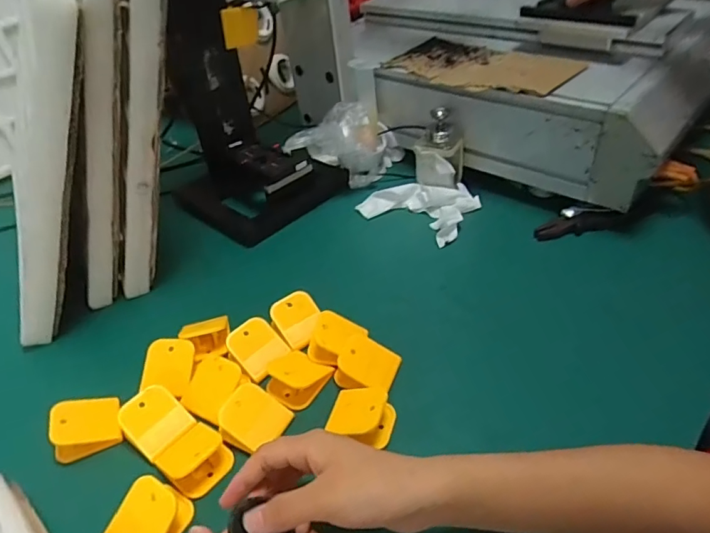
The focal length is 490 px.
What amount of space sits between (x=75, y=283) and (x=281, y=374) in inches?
11.02

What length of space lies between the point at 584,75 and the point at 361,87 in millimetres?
300

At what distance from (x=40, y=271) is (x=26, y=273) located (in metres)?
0.02

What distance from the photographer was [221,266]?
628mm

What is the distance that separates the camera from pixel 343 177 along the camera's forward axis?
749mm

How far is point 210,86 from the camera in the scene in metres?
0.66

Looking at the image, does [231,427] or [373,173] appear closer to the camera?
[231,427]

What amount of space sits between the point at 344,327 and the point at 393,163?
1.211 feet

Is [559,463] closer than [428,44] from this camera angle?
Yes

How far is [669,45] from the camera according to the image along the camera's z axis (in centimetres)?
61.3

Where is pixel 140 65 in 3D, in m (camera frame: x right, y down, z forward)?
(-0.197, -0.184, 0.449)

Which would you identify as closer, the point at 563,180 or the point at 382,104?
the point at 563,180

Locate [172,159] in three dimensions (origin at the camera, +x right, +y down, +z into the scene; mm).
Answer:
(-301, -176, 804)

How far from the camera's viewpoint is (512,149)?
63.4cm

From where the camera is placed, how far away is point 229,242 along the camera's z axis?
648 millimetres

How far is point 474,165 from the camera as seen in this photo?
683 millimetres

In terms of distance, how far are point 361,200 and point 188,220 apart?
0.24 meters

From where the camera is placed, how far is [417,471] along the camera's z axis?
0.28 m

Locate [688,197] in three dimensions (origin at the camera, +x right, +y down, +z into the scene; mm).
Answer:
(409, -85, 600)

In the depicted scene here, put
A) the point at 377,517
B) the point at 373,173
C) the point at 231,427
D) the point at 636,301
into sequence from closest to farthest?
the point at 377,517 < the point at 231,427 < the point at 636,301 < the point at 373,173

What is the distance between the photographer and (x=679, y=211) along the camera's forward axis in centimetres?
63.3

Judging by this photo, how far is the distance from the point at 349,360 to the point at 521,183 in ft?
1.19

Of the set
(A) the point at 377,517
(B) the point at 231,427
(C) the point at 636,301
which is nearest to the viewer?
(A) the point at 377,517
